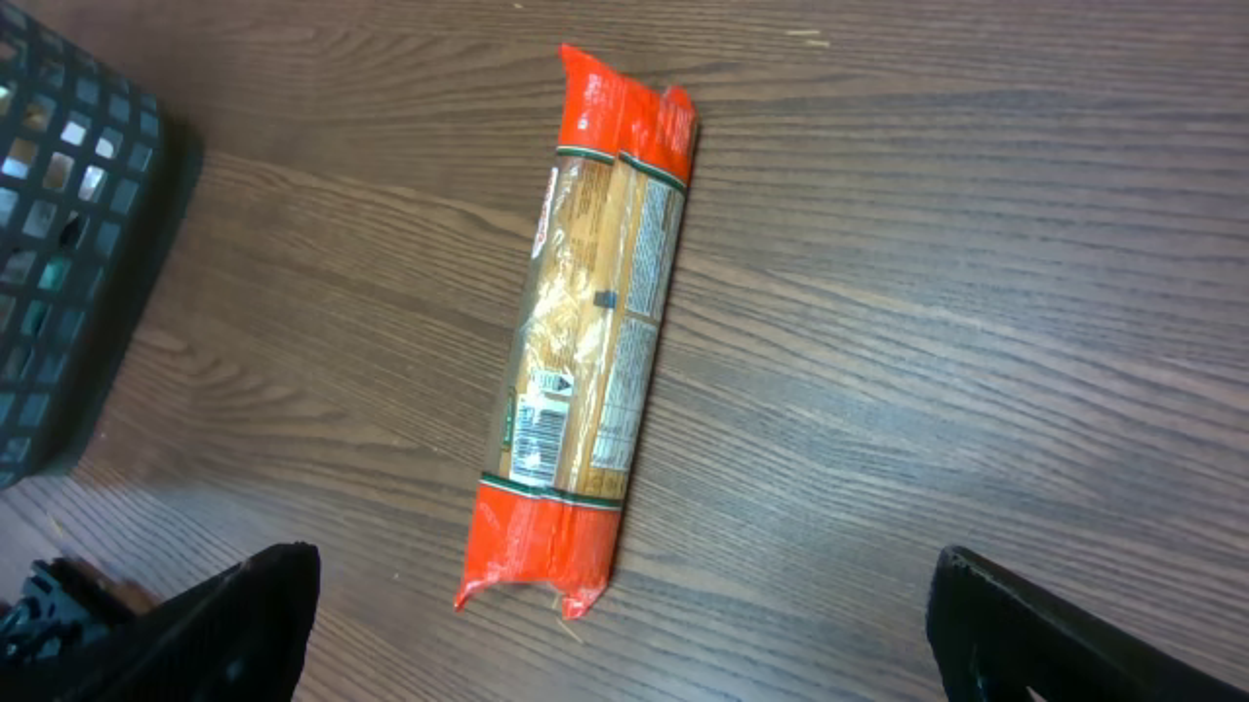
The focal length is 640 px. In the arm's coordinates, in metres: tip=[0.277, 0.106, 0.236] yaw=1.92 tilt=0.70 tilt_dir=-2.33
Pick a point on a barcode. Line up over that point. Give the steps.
Barcode: at (539, 412)
Where the gripper would land: (789, 503)
Offset right in the image ≈ -0.117 m
Offset up in the image ≈ 0.045 m
Image right, in the arm's axes = (cos(yaw), sin(yaw)) = (cos(1.92), sin(1.92)) = (-0.342, 0.940)
Image up, in the arm's axes = (-sin(yaw), cos(yaw)) = (-0.940, -0.342)
Move = offset right × image right + offset up × image up = -0.117 × (-0.342, 0.940) + 0.045 × (-0.940, -0.342) = (-0.002, -0.125) m
Target = tip + move = (0.277, 0.106) + (-0.002, -0.125) = (0.275, -0.019) m
Distance to move = √((-0.002)² + (-0.125)²) = 0.125 m
Lined up before the move (within 0.02 m)? 0.125 ≥ 0.02, so no
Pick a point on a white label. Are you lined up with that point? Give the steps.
White label: at (639, 332)
Where the gripper would land: (789, 503)
Offset right in the image ≈ -0.075 m
Offset up in the image ≈ 0.090 m
Image right, in the arm's axes = (cos(yaw), sin(yaw)) = (cos(1.92), sin(1.92)) = (-0.342, 0.940)
Image up, in the arm's axes = (-sin(yaw), cos(yaw)) = (-0.940, -0.342)
Move = offset right × image right + offset up × image up = -0.075 × (-0.342, 0.940) + 0.090 × (-0.940, -0.342) = (-0.059, -0.101) m
Target = tip + move = (0.277, 0.106) + (-0.059, -0.101) = (0.218, 0.005) m
Distance to move = √((-0.059)² + (-0.101)²) = 0.117 m
Lined up (within 0.02 m)? 0.117 ≥ 0.02, so no
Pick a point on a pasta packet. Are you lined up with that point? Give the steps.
Pasta packet: at (553, 486)
Where the gripper would land: (789, 503)
Offset right in the image ≈ -0.110 m
Offset up in the image ≈ 0.008 m
Image right, in the arm's axes = (cos(yaw), sin(yaw)) = (cos(1.92), sin(1.92)) = (-0.342, 0.940)
Image up, in the arm's axes = (-sin(yaw), cos(yaw)) = (-0.940, -0.342)
Move = offset right × image right + offset up × image up = -0.110 × (-0.342, 0.940) + 0.008 × (-0.940, -0.342) = (0.030, -0.106) m
Target = tip + move = (0.277, 0.106) + (0.030, -0.106) = (0.307, 0.000) m
Distance to move = √(0.030² + (-0.106)²) = 0.110 m
Lined up (within 0.02 m)? 0.110 ≥ 0.02, so no
